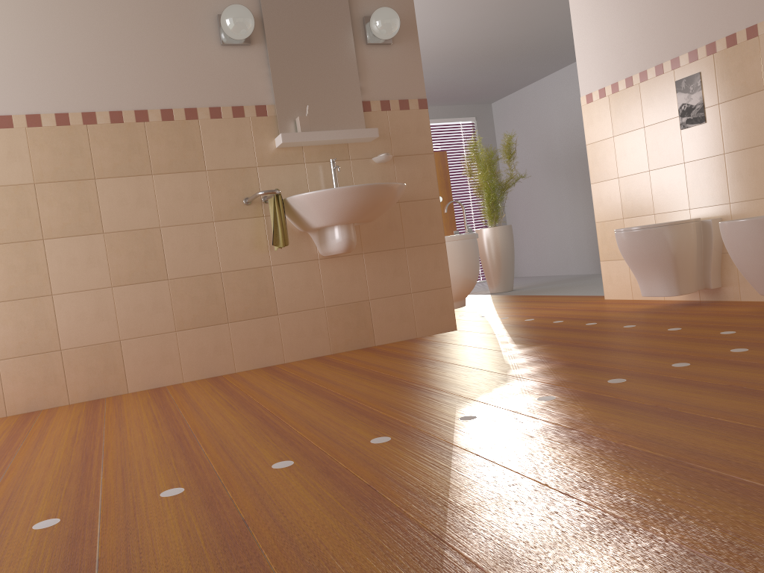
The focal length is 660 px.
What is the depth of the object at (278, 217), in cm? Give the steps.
Edges: (274, 194), (281, 247)
True span ≈ 27.7 cm
Span in the image = √((281 - 274)² + (247 - 194)²) = 53 px
Distance from the camera = focal length · true span / span in the image = 660 · 27.7 / 53 = 344.9 cm
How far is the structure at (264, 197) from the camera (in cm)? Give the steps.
Edges: (243, 199), (280, 193)
True span ≈ 19.0 cm
Span in the image = √((280 - 243)² + (199 - 193)²) = 37 px
Distance from the camera = focal length · true span / span in the image = 660 · 19.0 / 37 = 338.9 cm
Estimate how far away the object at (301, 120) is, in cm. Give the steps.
Edges: (308, 105), (308, 131)
True span ≈ 14.0 cm
Span in the image = 131 - 105 = 26 px
Distance from the camera = focal length · true span / span in the image = 660 · 14.0 / 26 = 355.4 cm
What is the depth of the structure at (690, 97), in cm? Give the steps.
Edges: (687, 76), (693, 126)
True span ≈ 28.1 cm
Span in the image = √((693 - 687)² + (126 - 76)²) = 50 px
Distance from the camera = focal length · true span / span in the image = 660 · 28.1 / 50 = 370.9 cm
